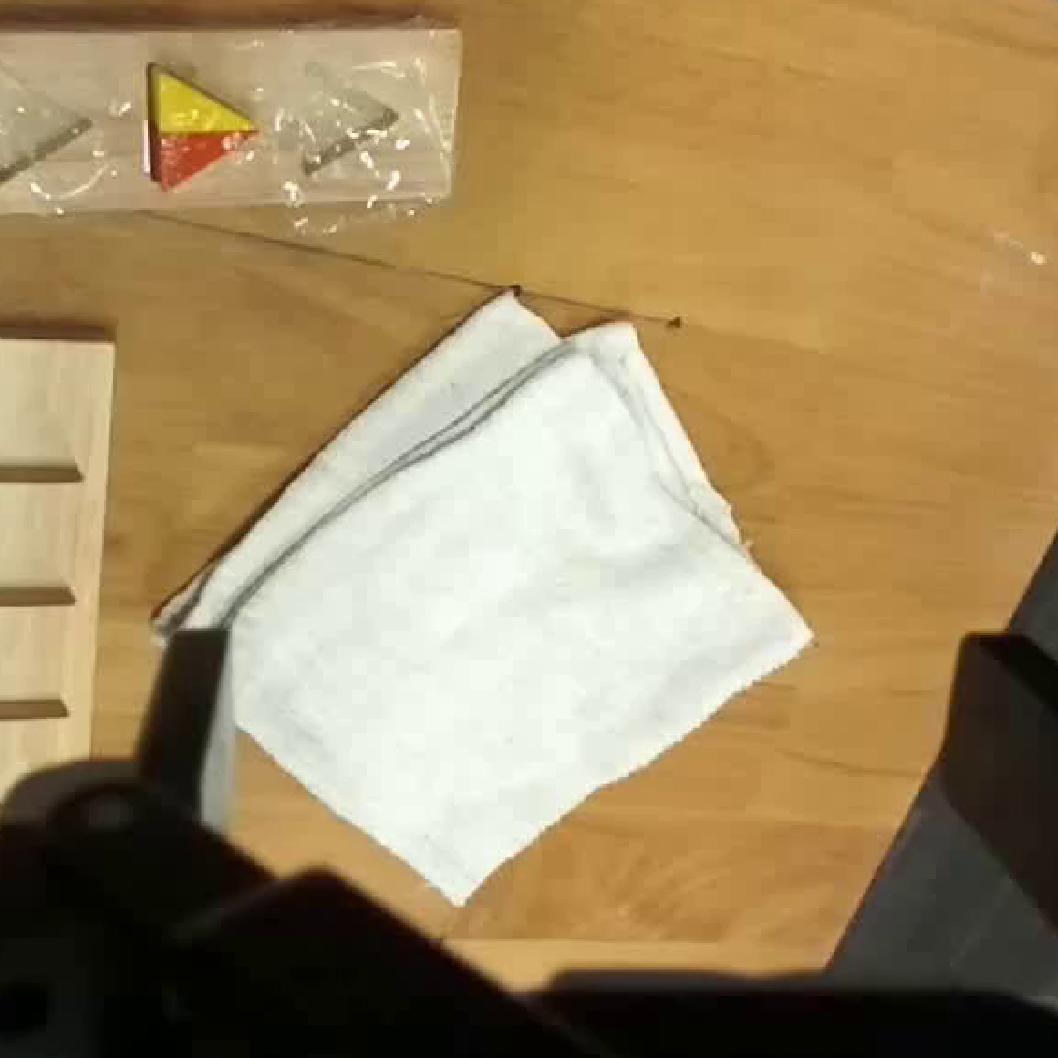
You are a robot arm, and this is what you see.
Operator: Looking at the picture, what's the actual width of the cloth?
A. 20.8 centimetres B. 9.7 centimetres
Robot: A. 20.8 centimetres
Operator: Quick one: depth of the cloth?
A. 25.7 centimetres B. 112.7 centimetres C. 53.8 centimetres D. 236.0 centimetres
Robot: C. 53.8 centimetres
